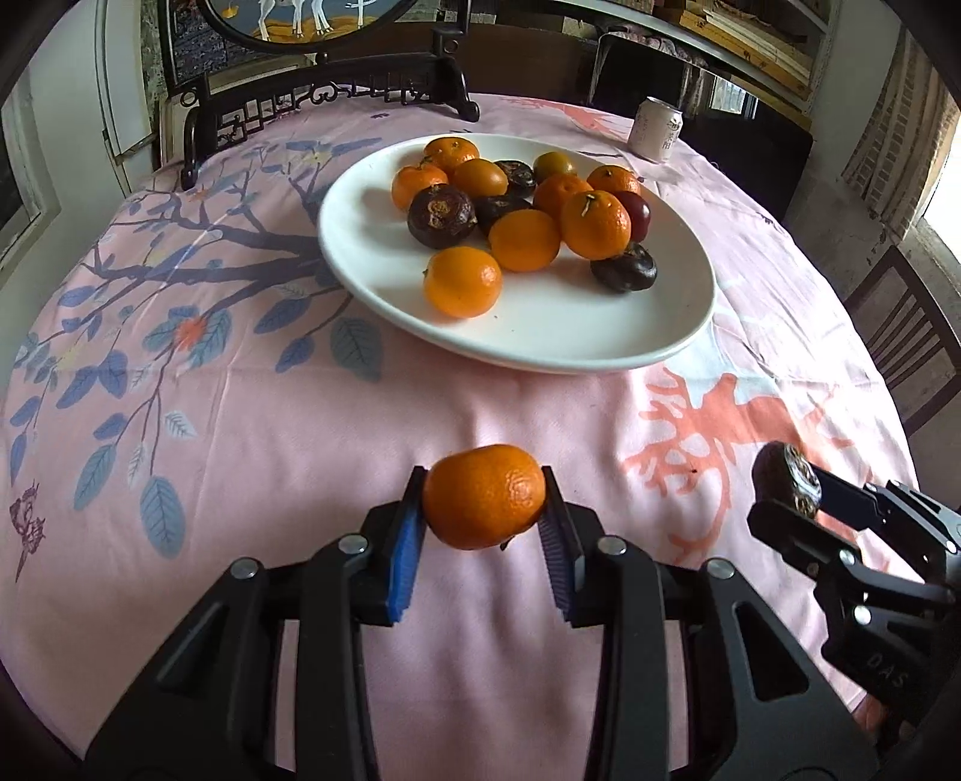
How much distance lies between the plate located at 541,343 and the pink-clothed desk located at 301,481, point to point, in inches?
5.0

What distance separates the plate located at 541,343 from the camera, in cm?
18.0

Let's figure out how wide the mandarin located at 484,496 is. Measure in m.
0.035

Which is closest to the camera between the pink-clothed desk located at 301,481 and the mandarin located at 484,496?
mandarin

